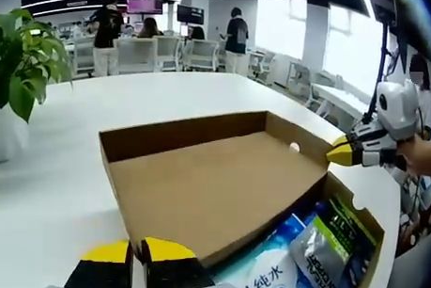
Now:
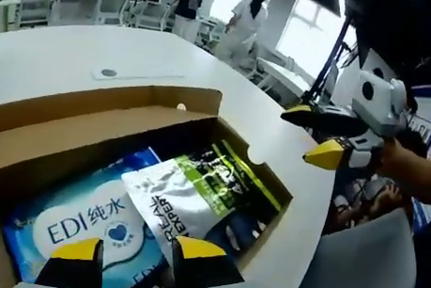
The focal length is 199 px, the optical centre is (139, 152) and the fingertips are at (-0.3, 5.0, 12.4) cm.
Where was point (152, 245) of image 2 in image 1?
out of view
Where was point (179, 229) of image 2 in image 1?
[326, 279]
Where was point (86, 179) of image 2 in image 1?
[249, 254]
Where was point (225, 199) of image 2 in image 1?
[346, 246]
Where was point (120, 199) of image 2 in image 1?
[278, 265]
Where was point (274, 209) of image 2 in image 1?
[372, 245]
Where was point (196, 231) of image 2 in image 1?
[335, 278]
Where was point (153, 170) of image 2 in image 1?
[303, 236]
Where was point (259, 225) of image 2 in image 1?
[365, 262]
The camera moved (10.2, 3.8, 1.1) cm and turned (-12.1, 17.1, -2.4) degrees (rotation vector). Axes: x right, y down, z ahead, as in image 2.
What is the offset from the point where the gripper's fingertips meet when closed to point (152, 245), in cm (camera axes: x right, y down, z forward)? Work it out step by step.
Same point in image 1: out of view, so can't triangulate
Depth ≈ 16.2 cm
Right of the camera ≈ 1.1 cm
Down from the camera ≈ 8.2 cm
From the fingertips = (right, down, depth) - fingertips = (1.1, 8.2, 16.2) - (-0.3, 5.0, 12.4) = (1.4, 3.2, 3.8) cm
Between the fingers? no
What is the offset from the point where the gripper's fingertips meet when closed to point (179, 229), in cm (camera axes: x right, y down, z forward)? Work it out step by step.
Same point in image 1: (326, 279)
Lens distortion: too large to triangulate
Depth ≈ 15.1 cm
Right of the camera ≈ 3.3 cm
Down from the camera ≈ 6.2 cm
From the fingertips = (right, down, depth) - fingertips = (3.3, 6.2, 15.1) - (-0.3, 5.0, 12.4) = (3.6, 1.2, 2.7) cm
Between the fingers? no
